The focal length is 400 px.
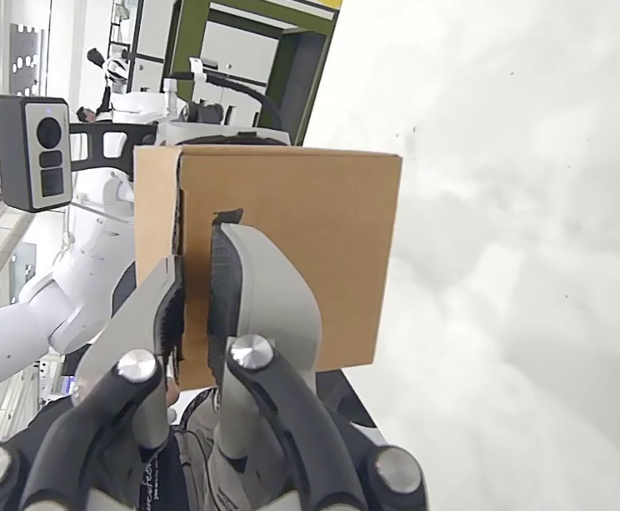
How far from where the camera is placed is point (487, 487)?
0.29 metres

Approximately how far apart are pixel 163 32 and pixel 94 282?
4.219 feet

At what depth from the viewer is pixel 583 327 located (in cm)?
25.3

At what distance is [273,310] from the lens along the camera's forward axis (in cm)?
10.3

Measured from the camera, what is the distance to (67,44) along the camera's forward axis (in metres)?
5.05

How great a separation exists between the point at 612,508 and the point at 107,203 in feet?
1.39

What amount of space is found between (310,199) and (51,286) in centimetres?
42.2

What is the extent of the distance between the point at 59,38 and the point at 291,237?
6788 millimetres

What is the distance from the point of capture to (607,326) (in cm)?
24.2

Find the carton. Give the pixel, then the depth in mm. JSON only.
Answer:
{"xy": [309, 226], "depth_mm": 153}

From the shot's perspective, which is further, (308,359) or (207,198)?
(207,198)

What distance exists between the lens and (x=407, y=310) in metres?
0.38

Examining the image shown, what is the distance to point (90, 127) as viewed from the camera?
0.26 metres

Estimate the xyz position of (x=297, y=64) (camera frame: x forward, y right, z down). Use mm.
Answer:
(1064, -38, -501)

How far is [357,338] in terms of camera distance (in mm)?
177

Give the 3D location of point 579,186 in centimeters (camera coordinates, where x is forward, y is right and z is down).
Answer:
(26.3, 15.2, -4.0)

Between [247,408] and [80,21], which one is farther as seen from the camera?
[80,21]

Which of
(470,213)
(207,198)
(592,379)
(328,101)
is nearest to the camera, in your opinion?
(207,198)
